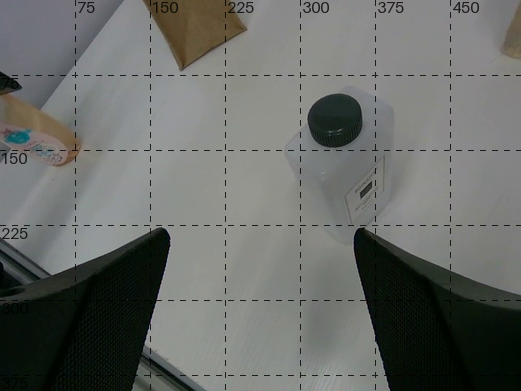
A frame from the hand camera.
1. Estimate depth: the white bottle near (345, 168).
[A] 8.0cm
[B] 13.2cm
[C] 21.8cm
C
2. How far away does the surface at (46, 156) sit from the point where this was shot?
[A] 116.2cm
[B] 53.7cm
B
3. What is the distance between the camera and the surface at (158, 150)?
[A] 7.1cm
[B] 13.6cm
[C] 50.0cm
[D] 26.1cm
C
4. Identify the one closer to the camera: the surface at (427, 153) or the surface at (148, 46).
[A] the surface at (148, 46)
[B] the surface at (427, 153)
B
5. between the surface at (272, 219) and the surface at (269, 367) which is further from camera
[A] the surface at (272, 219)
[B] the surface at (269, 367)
A
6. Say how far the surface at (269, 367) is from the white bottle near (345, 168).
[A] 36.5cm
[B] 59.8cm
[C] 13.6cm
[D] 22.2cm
D
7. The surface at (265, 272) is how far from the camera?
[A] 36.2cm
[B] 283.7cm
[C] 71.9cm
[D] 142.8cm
A
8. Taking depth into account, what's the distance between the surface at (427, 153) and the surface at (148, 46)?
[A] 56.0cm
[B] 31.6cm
A
